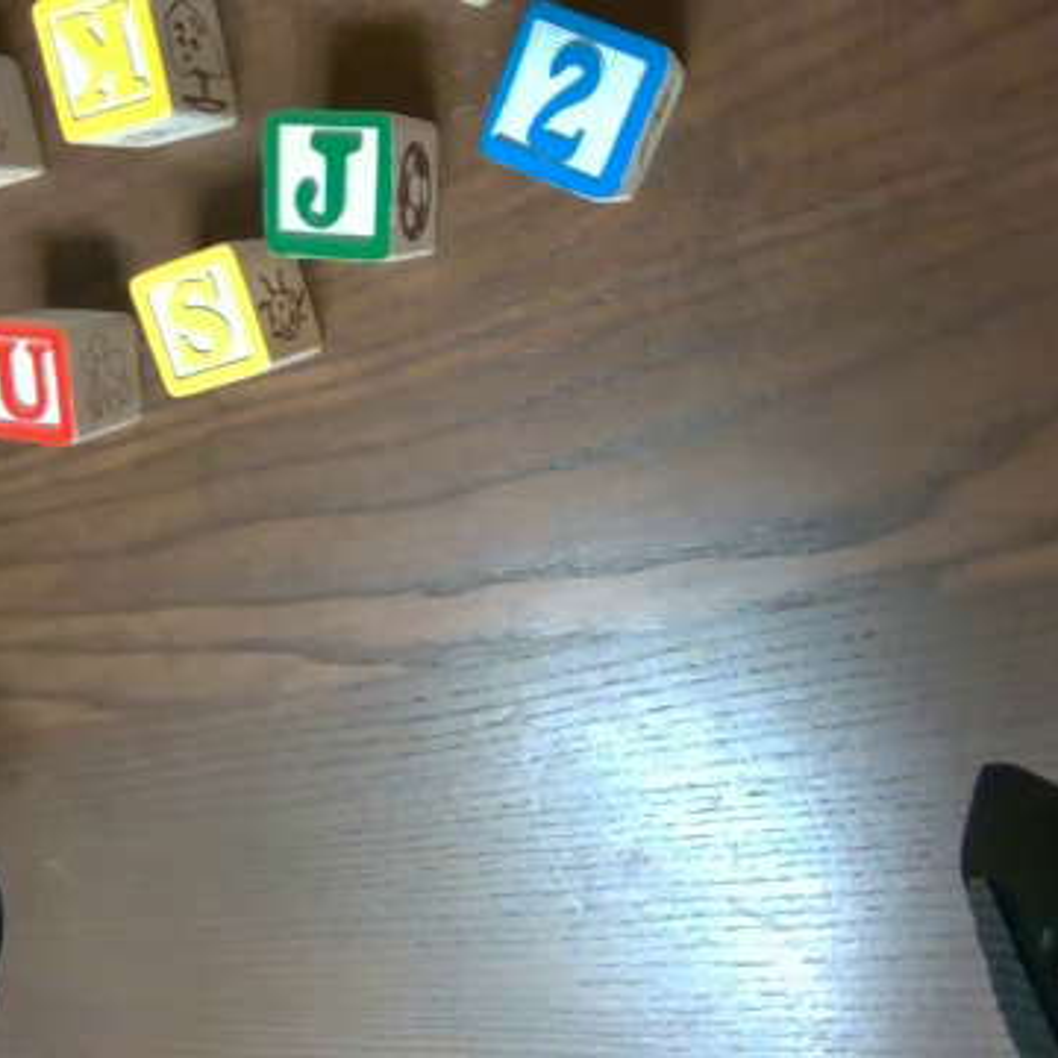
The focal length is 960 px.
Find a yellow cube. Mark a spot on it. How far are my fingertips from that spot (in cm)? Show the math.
Where the fingertips would meet: at (443, 875), depth ≈ 9.5 cm
Yellow cube: at (139, 74), depth ≈ 20.8 cm
Ahead = object depth - fingertip depth = 20.8 - 9.5 = 11.3 cm
Right of the fingertips ≈ -6.7 cm
Down from the fingertips ≈ -13.3 cm
Distance = √(ahead² + right² + down²) = √(11.3² + (-6.7)² + (-13.3)²) = 18.7 cm
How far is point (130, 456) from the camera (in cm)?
27.7
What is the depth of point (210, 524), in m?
0.275
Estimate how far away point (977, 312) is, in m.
0.199
